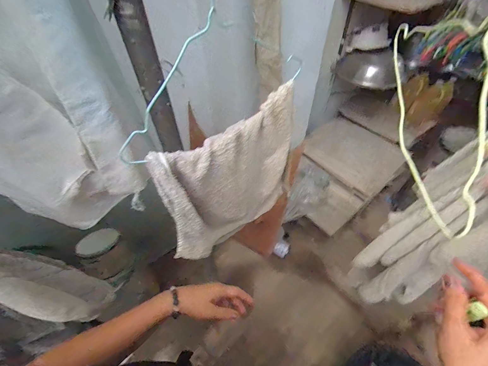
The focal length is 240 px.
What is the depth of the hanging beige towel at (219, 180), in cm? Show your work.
Edges: (146, 166), (293, 89)
Real size ≈ 38.4 cm
Size in the image = sqrt((293 - 146)^2 + (166 - 89)^2) = 166 px
Distance = focal length * real size / size in the image = 240 * 38.4 / 166 = 55.5 cm
